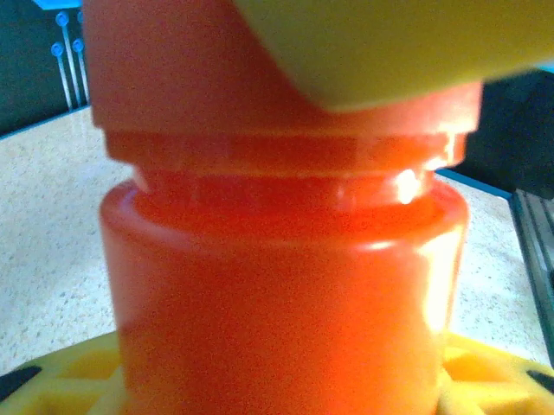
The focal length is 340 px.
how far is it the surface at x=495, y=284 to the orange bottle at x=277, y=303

Approx. 0.467 m.

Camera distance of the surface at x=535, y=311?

Approx. 0.390 m.

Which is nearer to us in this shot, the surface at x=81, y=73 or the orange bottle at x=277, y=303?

The orange bottle at x=277, y=303.

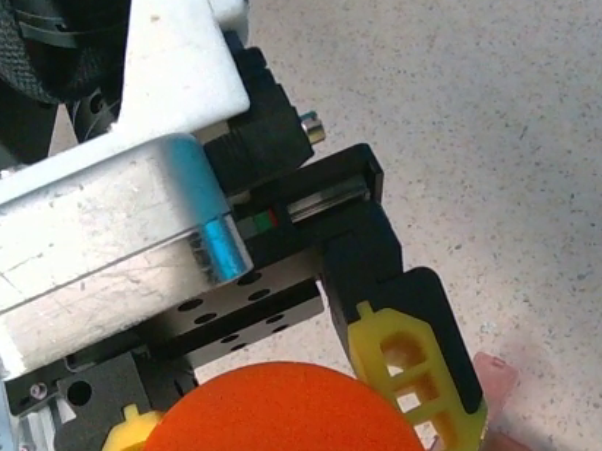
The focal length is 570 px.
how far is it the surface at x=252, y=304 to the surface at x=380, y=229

Approx. 0.052 m.

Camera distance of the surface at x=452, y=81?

Approx. 0.478 m.

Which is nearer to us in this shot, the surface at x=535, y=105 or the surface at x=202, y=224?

The surface at x=202, y=224.

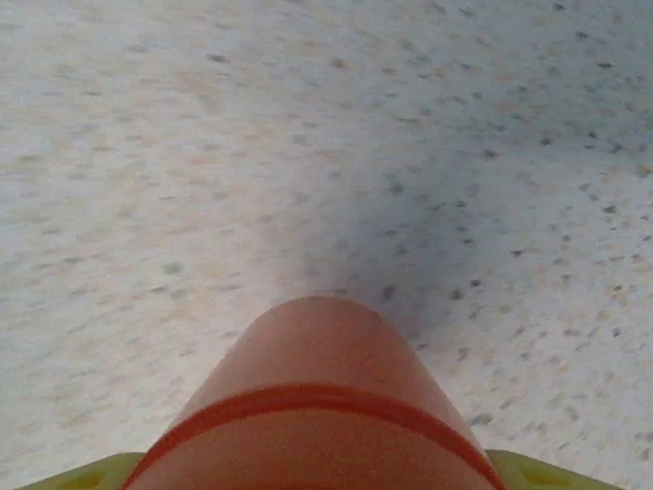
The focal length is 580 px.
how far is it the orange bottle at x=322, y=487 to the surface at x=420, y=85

Approx. 0.147 m.

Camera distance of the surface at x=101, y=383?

Approx. 0.198 m.

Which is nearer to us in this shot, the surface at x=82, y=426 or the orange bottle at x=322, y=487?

The orange bottle at x=322, y=487.

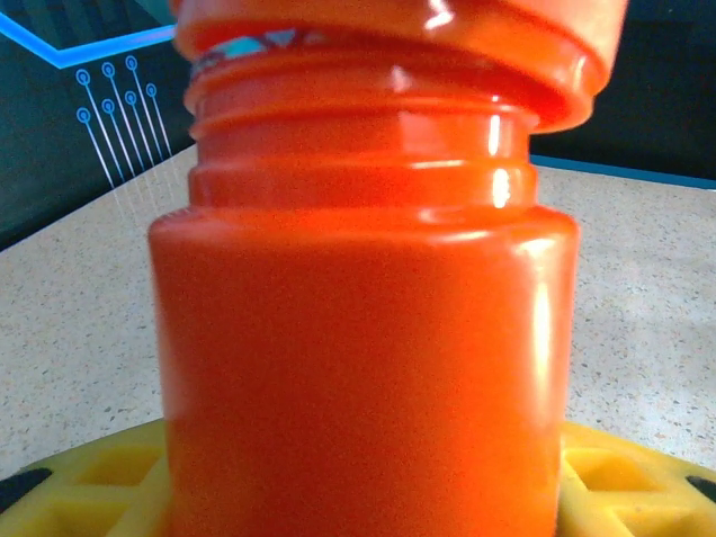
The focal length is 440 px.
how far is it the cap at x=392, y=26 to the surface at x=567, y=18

Approx. 0.020 m.

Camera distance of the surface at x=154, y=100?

Approx. 0.610 m.

